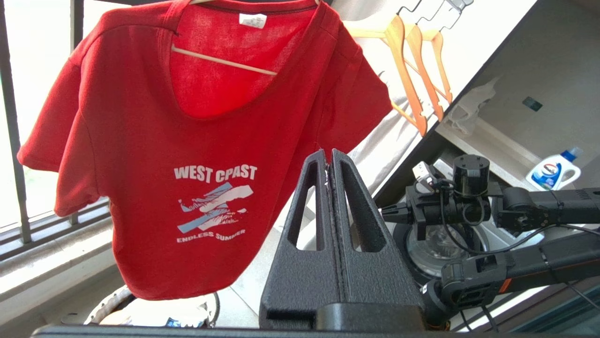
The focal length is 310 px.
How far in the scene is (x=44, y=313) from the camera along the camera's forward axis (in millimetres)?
1044

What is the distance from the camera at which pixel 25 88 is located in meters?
0.681

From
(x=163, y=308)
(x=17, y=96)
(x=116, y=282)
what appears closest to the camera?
(x=17, y=96)

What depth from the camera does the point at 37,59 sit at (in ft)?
2.173

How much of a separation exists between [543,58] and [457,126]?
54.7cm

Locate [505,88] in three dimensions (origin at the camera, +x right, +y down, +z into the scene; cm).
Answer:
(107.4, -43.8, 159.1)

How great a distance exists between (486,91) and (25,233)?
73.82 inches

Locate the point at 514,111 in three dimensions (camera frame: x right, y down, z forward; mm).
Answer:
(1138, -319, 1610)

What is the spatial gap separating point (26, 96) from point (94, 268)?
0.693 metres

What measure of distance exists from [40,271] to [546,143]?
2.218 m

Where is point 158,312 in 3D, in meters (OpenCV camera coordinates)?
(-0.426, 0.423, 0.905)

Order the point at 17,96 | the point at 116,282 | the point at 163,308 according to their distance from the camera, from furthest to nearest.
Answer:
the point at 116,282
the point at 163,308
the point at 17,96

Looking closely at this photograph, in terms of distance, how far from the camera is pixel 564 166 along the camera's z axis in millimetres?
1217

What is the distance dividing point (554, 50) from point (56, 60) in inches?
76.20

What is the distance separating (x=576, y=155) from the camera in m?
1.205

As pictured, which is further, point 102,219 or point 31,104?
point 102,219

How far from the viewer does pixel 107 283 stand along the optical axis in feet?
3.976

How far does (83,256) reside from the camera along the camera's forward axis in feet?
3.303

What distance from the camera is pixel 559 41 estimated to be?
1.408 m

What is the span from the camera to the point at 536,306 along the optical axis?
137.2 cm

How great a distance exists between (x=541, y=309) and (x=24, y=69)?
200.5 centimetres

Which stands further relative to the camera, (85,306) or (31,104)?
(85,306)

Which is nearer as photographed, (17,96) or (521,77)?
(17,96)
